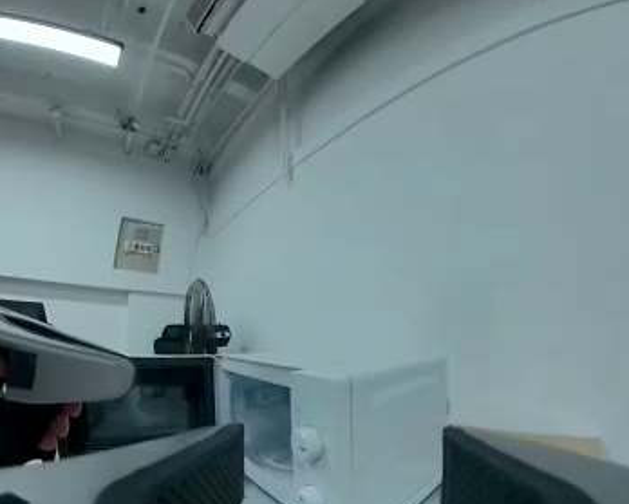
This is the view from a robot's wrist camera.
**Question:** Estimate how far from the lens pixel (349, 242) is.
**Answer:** 1.26 m

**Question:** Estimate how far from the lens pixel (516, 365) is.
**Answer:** 0.61 m

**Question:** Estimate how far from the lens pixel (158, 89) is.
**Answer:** 2.30 m

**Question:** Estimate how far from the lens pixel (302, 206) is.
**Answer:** 1.62 m

